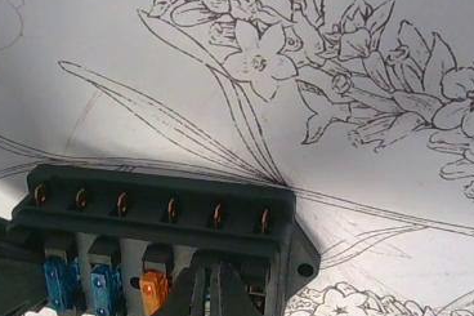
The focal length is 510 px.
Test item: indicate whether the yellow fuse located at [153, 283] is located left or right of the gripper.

It's left for the yellow fuse located at [153, 283].

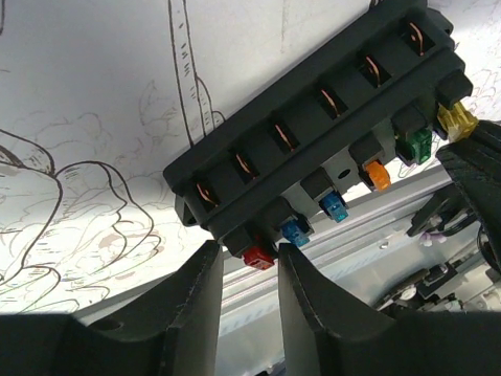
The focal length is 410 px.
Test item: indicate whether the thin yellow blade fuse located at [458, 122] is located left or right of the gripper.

It's right for the thin yellow blade fuse located at [458, 122].

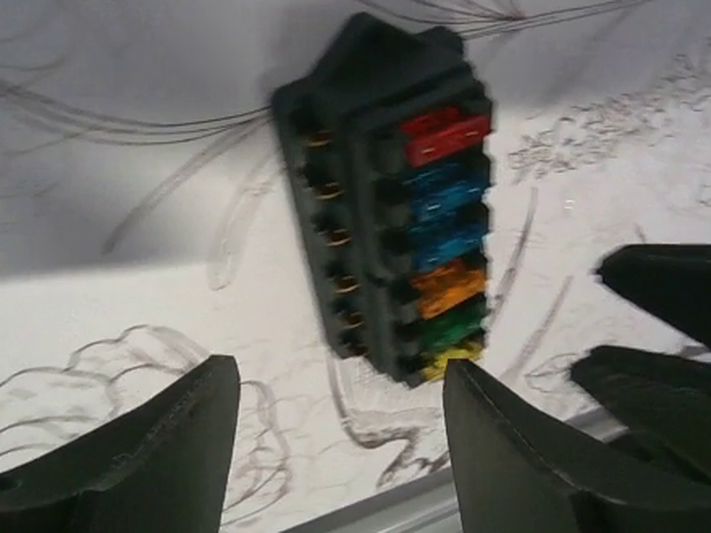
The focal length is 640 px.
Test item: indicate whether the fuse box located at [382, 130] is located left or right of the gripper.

It's right for the fuse box located at [382, 130].

